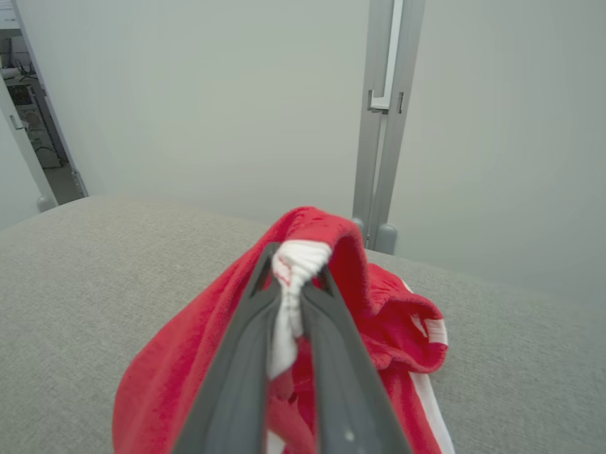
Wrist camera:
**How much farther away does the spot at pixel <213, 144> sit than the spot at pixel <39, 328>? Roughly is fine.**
Looks like 19 in.

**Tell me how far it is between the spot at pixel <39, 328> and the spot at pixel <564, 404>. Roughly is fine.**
My estimate is 17 in.

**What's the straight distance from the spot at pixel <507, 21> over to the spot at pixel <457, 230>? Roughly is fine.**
The distance is about 13 in.

